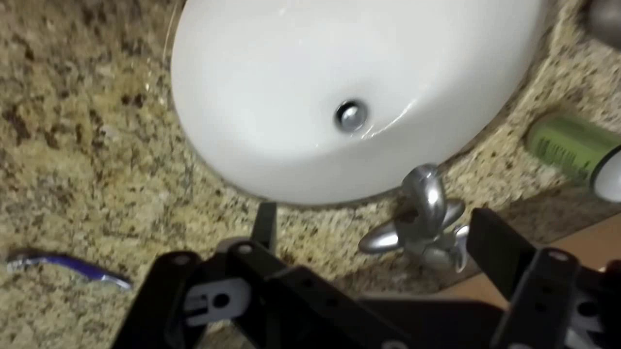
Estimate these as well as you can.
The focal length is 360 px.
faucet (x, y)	(427, 201)
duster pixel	Not in frame.
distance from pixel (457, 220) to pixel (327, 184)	21.7 centimetres.
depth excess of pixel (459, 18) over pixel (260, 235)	25.5 centimetres.
